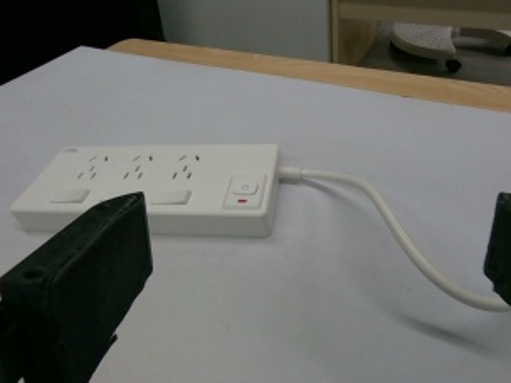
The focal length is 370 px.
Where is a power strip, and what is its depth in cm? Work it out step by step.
Location: (155, 185)
Edges: (26, 190), (276, 190)
Apparent span = 276 - 26 = 250 px
Real span ~ 21.5 cm
Distance = focal length * real span / apparent span = 370 * 21.5 / 250 = 31.8 cm
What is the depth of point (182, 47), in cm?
63.9
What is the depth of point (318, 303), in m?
0.233
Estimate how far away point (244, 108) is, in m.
0.422
